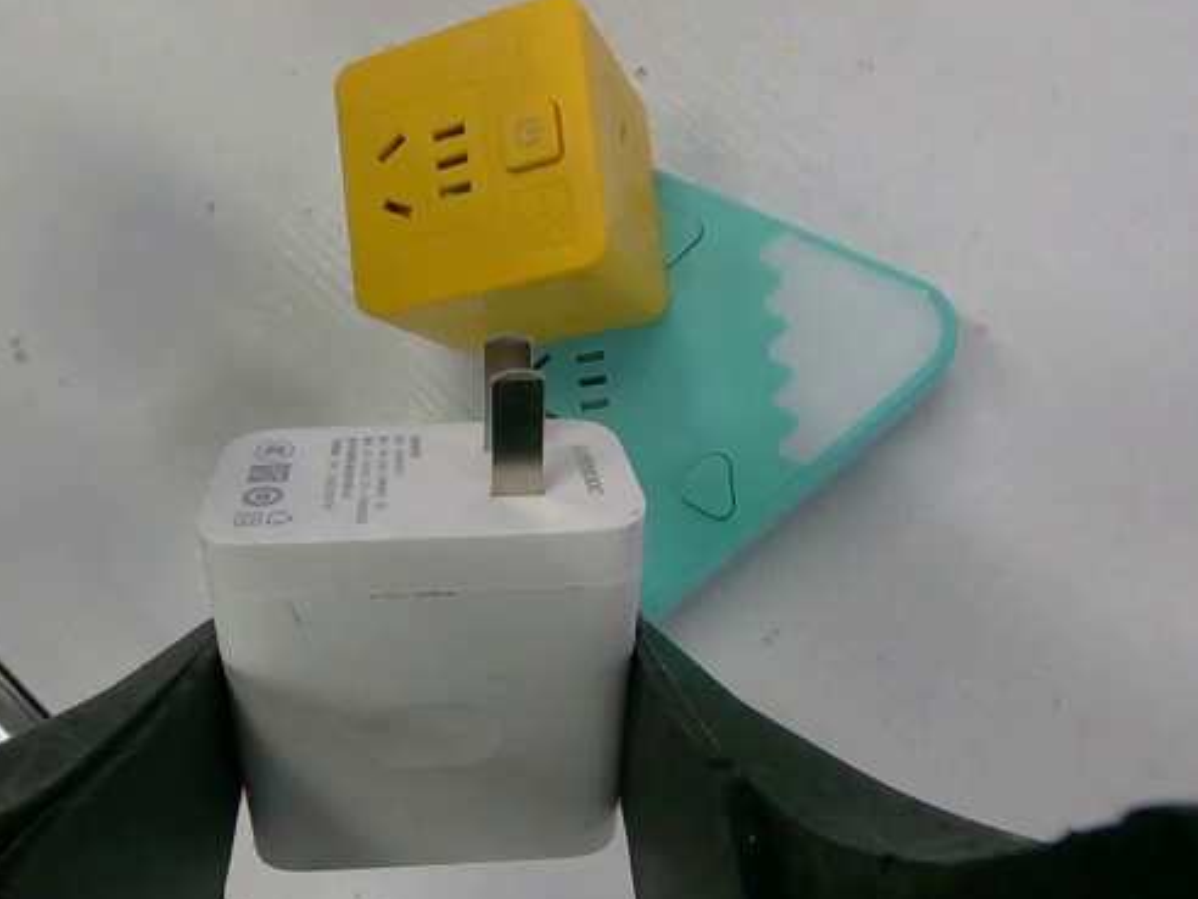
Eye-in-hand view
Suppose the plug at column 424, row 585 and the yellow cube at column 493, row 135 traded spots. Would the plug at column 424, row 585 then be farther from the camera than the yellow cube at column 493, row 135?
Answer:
Yes.
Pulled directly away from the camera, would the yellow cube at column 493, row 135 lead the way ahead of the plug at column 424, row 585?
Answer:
Yes.
